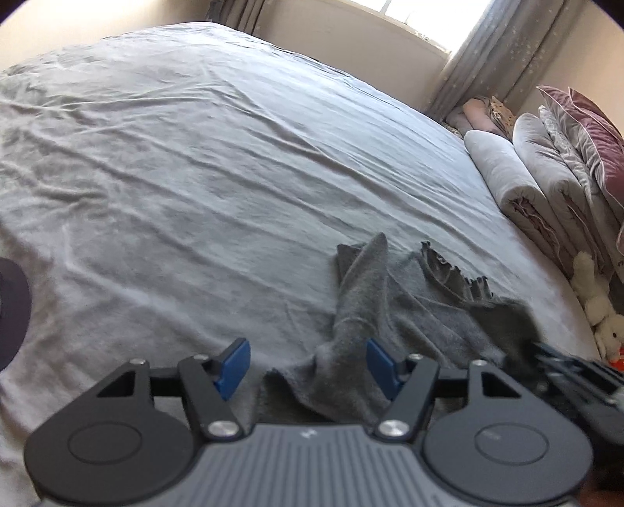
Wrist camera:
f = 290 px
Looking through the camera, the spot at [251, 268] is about 8.3 in away.
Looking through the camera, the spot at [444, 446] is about 2.0 in away.
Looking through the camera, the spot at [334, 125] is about 19.3 in away.
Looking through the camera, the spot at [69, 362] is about 4.5 in away.
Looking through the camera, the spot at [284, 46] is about 69.3 in away.
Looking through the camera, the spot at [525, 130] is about 29.5 in away.
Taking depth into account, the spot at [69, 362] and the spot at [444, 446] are 6.8 in apart.
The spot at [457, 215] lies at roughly 17.9 in from the camera.
